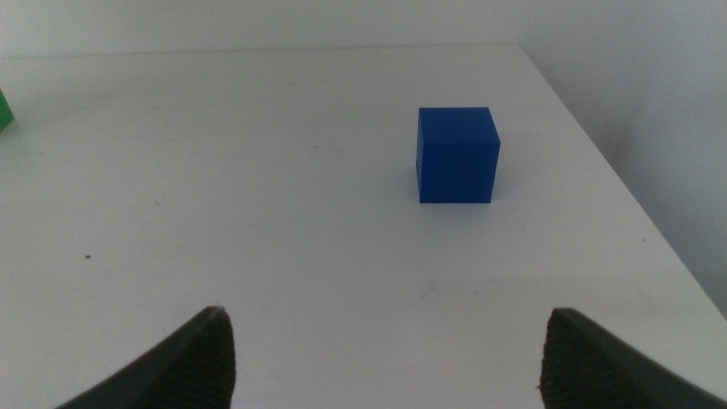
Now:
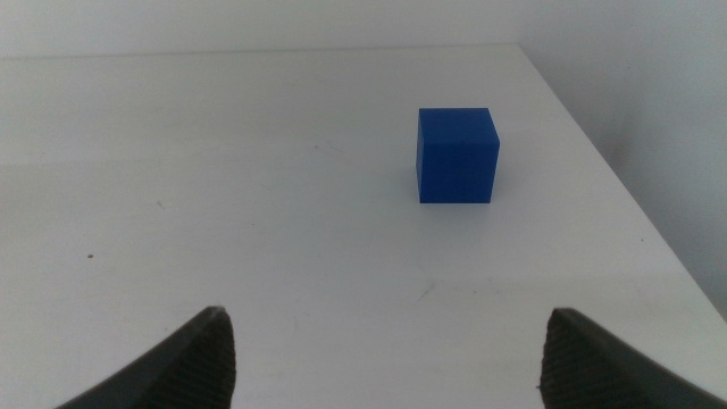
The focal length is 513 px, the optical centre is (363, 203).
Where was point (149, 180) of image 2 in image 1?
[147, 179]
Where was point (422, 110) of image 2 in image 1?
[422, 110]
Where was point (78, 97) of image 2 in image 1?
[77, 96]
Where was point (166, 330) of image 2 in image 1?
[164, 330]
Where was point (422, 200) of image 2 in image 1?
[421, 200]
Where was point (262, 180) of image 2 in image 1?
[262, 179]
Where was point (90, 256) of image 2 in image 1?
[87, 256]
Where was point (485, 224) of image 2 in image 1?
[485, 224]
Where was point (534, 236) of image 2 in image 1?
[534, 236]
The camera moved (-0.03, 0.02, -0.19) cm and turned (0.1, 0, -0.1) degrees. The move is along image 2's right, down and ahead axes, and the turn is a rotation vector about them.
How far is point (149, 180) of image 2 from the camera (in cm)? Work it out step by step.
Same point in image 1: (147, 179)
Lens distortion: small
Without the rotation = (147, 179) rotated by (-0.1, 0, 0.1) degrees = (147, 180)
Disparity in x = 147 - 149 = -2 px, too small to triangulate
Depth by eye ~ 39.9 cm
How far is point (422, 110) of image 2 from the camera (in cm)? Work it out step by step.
Same point in image 1: (422, 110)
Lens distortion: small
Without the rotation = (422, 110) rotated by (-0.1, 0, 0.1) degrees = (422, 111)
Disparity in y = 111 - 110 = 1 px, too small to triangulate
Depth by eye ~ 38.2 cm
